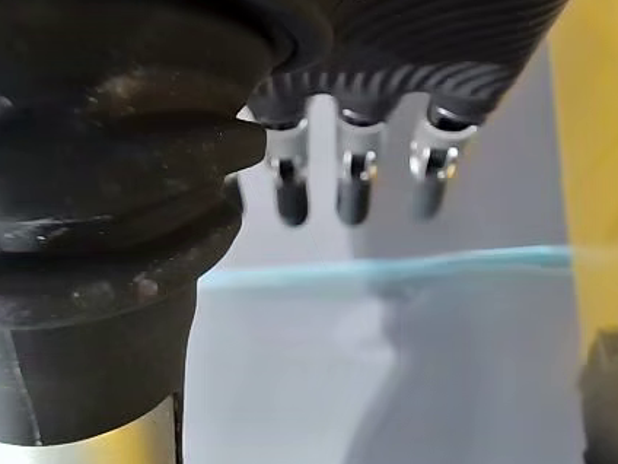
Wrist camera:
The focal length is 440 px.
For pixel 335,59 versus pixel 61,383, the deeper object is pixel 335,59.
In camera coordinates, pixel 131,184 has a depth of 5.5 cm.
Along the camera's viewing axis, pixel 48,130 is 4.9 cm out.
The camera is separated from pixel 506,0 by 7.9 cm.
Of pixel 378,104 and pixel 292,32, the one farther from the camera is pixel 378,104.
